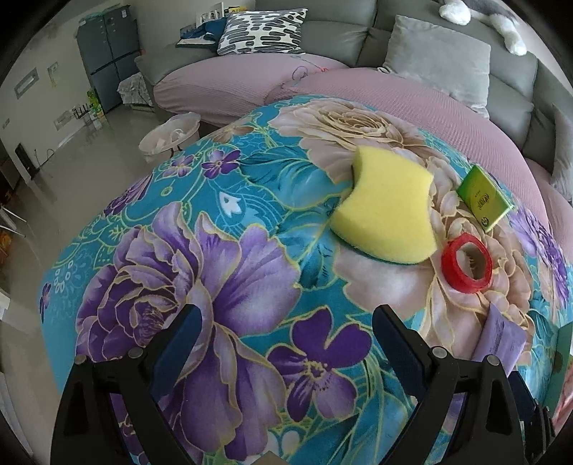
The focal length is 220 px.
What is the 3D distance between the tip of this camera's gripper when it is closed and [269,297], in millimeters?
18

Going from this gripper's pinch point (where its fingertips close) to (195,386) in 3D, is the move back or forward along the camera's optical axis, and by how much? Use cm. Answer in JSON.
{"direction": "back", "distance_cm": 2.0}

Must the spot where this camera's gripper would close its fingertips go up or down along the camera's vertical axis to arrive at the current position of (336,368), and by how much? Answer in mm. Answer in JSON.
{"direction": "down", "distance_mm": 40}

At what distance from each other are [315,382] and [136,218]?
206 mm

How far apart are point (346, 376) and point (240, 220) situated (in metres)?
0.140

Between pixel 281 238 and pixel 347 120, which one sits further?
pixel 347 120

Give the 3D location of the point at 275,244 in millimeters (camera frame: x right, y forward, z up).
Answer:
(-8, 167, 2)

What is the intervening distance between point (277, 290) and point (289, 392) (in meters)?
0.069

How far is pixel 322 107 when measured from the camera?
0.286 meters

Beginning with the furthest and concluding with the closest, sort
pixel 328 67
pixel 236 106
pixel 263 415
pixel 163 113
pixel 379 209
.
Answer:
pixel 163 113 > pixel 328 67 > pixel 236 106 > pixel 379 209 > pixel 263 415

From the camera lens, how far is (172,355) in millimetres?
74

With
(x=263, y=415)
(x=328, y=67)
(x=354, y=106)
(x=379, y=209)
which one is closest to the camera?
(x=263, y=415)

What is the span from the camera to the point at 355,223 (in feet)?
0.453

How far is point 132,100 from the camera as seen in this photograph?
5.157 ft

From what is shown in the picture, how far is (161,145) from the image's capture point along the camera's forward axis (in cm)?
65.5

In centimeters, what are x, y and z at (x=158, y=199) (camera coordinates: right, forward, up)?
(-12.5, 18.8, 4.6)

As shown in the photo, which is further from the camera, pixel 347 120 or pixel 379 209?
pixel 347 120

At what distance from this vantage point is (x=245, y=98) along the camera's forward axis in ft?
1.679

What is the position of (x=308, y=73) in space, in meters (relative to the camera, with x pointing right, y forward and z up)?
(0.066, 0.488, 0.497)

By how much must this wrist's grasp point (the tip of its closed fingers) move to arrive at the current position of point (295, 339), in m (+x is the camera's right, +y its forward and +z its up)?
(0.007, -0.002, -0.023)

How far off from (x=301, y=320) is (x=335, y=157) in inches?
6.26

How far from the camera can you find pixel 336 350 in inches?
4.86

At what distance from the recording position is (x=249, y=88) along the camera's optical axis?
50.2cm

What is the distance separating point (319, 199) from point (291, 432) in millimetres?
175

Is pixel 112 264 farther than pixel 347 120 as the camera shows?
No

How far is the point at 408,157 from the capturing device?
219mm

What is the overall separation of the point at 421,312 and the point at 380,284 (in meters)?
0.040
